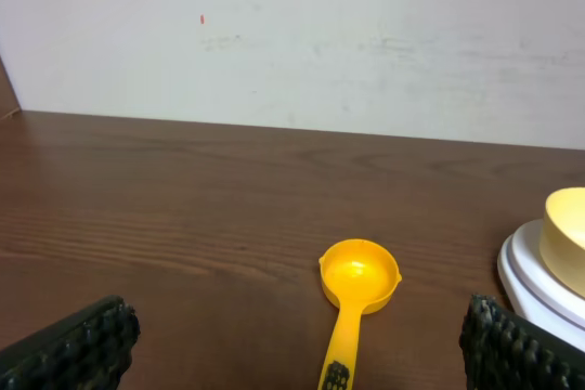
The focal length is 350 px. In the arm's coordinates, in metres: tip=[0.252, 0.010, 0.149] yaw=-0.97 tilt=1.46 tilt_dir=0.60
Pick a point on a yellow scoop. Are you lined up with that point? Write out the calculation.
Yellow scoop: pixel (359, 269)
Spot straight below the gripper: below the picture
Gap right in the picture ≈ 0.058 m
Gap up in the picture ≈ 0.170 m
Picture right, in the arm's axes = (cos(yaw), sin(yaw)) = (cos(-0.97), sin(-0.97)) = (0.565, -0.825)
Picture up, in the arm's axes = (-sin(yaw), cos(yaw)) = (0.825, 0.565)
Move = gap right × picture right + gap up × picture up = 0.058 × (0.565, -0.825) + 0.170 × (0.825, 0.565) = (0.173, 0.048) m
Target = tip + move = (0.252, 0.010) + (0.173, 0.048) = (0.425, 0.058) m
Length of the move = √(0.173² + 0.048²) = 0.180 m
Lined up (within 0.02 m)? 0.180 ≥ 0.02, so no
